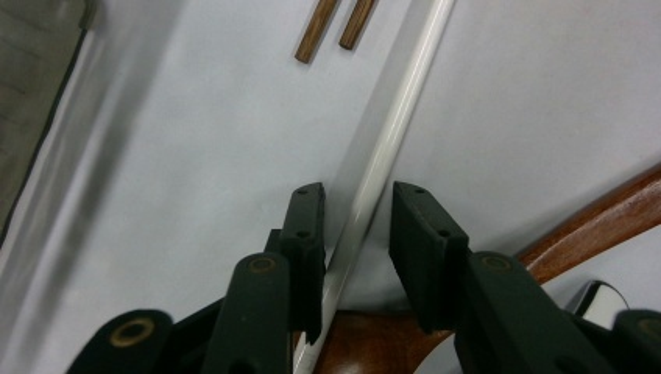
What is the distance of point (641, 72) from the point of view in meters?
0.101

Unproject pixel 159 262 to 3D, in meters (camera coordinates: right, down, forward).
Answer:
(-0.056, 0.025, 0.111)

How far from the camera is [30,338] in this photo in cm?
11.5

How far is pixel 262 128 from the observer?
0.105m

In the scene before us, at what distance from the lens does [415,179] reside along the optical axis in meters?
0.106

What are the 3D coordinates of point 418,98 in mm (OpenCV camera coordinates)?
(27, -27, 103)

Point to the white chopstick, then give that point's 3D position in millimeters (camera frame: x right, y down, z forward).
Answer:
[382,165], at (17, -6, 106)

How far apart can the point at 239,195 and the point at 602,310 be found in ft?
0.396

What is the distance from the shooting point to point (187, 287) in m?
0.112

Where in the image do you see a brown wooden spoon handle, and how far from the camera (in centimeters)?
[600,223], 10.1 centimeters

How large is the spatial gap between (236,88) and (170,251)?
0.188 ft

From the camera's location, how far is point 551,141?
0.341 ft

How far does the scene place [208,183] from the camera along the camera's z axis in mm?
108

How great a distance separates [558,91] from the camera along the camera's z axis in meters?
0.102

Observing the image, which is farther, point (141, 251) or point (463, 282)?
point (141, 251)

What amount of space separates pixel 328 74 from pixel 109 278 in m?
0.098

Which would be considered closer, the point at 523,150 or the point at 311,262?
the point at 311,262
